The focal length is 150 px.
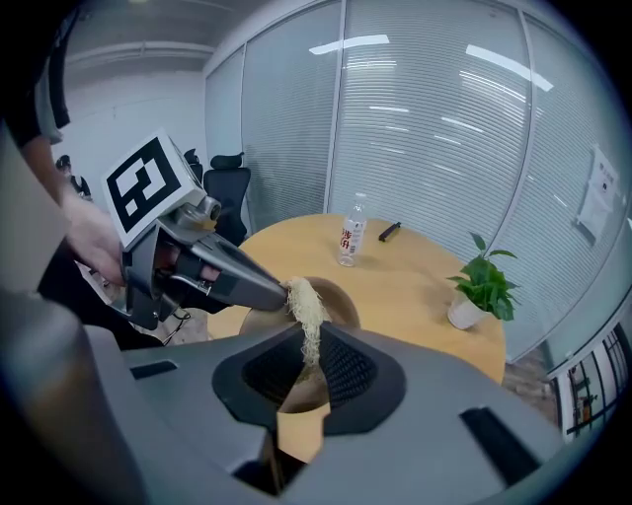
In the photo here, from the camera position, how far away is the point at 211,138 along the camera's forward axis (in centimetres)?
144.5

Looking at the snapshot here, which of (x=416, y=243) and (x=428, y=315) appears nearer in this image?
(x=428, y=315)

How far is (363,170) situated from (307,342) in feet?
3.136

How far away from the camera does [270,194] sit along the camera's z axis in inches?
54.19

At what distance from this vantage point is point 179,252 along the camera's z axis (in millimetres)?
90

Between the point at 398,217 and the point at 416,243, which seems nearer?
the point at 416,243

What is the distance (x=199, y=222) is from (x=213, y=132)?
90.38 inches

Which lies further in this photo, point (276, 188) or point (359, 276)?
point (276, 188)

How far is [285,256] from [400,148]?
814 mm

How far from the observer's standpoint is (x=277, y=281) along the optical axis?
0.158m

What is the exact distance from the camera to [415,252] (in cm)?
57.3

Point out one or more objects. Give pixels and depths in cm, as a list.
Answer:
- bowl [341,297]: 13.0 cm

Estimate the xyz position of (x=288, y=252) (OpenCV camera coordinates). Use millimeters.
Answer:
(-98, 10, 518)

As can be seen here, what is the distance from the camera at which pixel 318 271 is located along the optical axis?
0.449m

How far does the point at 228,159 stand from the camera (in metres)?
0.996

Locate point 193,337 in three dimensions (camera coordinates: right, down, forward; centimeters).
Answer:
(-89.4, 63.6, 80.0)

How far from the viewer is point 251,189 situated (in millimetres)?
1498

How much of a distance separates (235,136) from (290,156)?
804mm
